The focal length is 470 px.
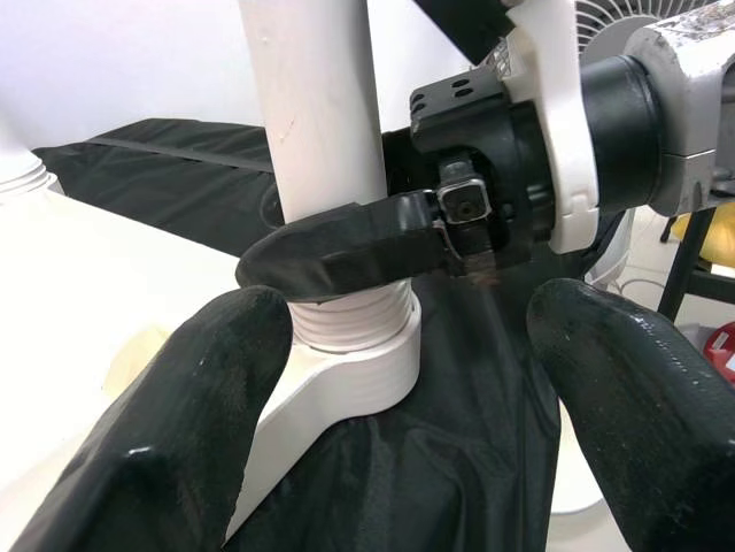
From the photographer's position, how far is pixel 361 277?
0.124 m

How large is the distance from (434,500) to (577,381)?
0.276 ft

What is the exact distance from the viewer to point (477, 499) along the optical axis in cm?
14.5

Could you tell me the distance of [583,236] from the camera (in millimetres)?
125

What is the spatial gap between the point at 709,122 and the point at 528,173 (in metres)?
0.042

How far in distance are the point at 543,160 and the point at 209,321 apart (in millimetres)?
89

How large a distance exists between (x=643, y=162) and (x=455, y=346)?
0.350 feet

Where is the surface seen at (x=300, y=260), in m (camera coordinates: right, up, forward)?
(-0.019, 0.004, 0.125)

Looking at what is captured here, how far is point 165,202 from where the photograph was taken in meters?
0.332

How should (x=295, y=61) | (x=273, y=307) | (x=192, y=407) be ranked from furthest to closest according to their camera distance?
(x=295, y=61) > (x=273, y=307) > (x=192, y=407)

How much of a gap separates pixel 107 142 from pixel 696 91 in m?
0.509

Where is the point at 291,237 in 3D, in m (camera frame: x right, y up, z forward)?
(-0.022, 0.010, 0.128)

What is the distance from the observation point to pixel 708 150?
0.371 feet

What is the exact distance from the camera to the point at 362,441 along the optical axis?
0.169 meters

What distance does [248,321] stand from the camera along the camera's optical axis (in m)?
0.081

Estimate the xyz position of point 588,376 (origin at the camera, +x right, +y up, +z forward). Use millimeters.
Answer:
(37, -17, 78)

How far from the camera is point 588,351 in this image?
0.257ft

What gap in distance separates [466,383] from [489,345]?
23 mm

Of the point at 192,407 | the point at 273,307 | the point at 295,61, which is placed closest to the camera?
the point at 192,407

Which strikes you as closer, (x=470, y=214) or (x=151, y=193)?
(x=470, y=214)

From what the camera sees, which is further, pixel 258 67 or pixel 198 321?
pixel 258 67

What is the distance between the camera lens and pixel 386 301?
6.31 inches

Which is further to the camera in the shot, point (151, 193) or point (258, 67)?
point (151, 193)
